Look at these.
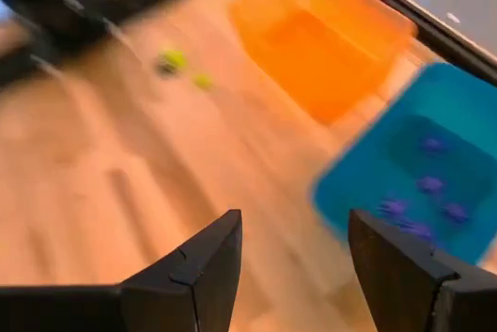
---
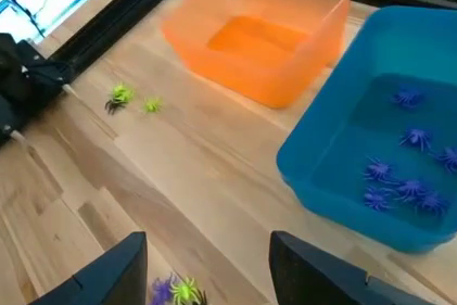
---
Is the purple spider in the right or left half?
right
